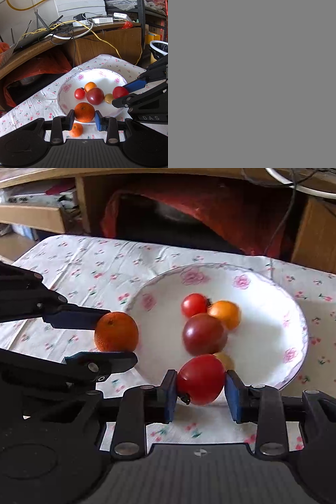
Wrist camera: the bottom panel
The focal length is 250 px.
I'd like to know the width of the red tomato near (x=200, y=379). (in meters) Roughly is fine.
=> 0.03 meters
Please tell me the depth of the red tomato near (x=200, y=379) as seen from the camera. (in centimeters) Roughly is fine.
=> 13 centimeters
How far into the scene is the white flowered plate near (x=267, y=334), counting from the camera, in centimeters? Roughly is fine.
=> 25 centimeters
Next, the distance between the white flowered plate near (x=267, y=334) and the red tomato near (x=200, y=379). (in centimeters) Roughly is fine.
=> 13 centimeters
